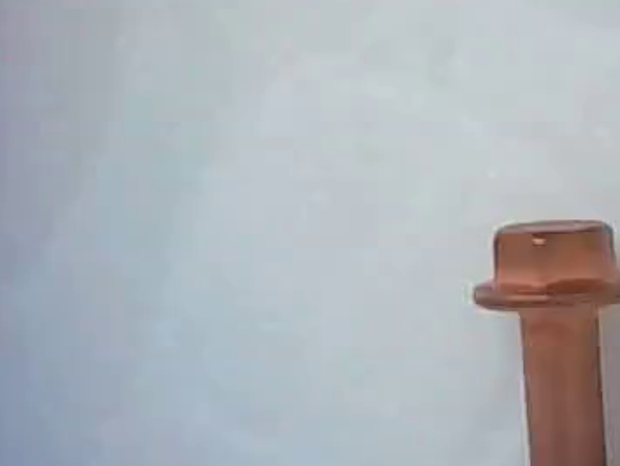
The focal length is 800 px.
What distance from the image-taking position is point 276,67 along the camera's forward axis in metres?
0.144

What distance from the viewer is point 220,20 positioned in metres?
0.148

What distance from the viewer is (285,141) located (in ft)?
0.469

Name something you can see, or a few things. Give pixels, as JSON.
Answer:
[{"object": "longer bolt", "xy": [561, 389]}]

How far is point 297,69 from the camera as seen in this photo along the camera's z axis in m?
0.143

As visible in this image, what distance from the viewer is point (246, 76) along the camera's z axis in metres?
0.146

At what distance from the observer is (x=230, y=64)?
0.482 ft
